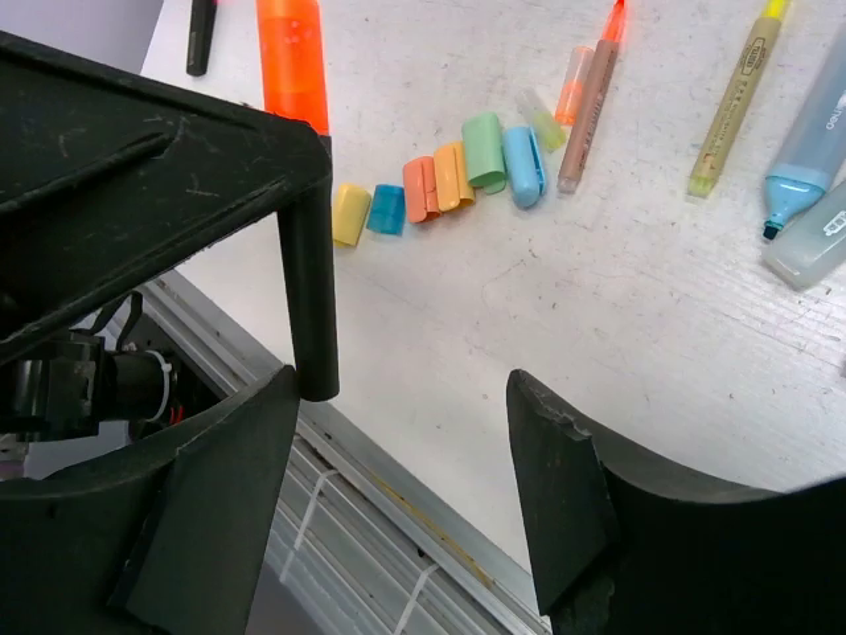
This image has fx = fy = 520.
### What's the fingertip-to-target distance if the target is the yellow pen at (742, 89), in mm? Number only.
214

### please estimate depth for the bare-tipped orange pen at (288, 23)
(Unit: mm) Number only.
119

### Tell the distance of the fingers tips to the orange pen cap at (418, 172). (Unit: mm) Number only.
210

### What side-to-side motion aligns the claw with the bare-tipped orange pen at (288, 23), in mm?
25 to the left

